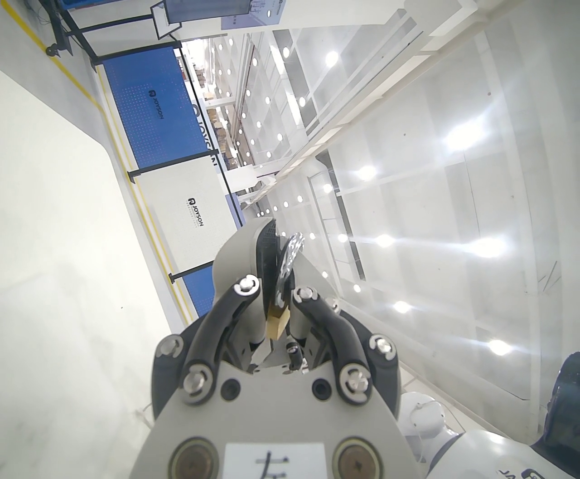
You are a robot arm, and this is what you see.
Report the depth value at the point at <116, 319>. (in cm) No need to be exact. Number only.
32
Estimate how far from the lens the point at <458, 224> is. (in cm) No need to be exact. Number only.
538
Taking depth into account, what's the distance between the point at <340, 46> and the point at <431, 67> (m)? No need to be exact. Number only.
2.81
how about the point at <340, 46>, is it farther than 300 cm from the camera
yes
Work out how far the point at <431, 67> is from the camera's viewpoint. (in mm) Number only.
4397
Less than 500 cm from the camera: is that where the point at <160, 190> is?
yes
